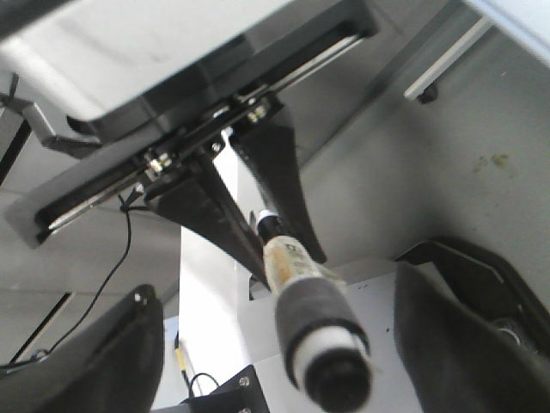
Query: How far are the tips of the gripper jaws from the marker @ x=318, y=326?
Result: That's about 0.016 metres.
